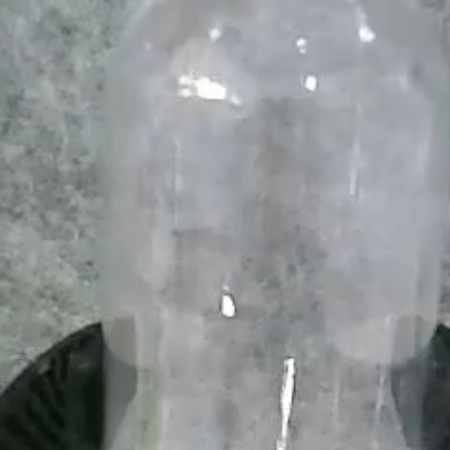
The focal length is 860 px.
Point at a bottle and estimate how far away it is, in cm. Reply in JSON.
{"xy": [281, 86], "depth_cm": 13.2}
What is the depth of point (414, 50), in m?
0.140
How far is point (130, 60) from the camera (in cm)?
13.5
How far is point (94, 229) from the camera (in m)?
0.149
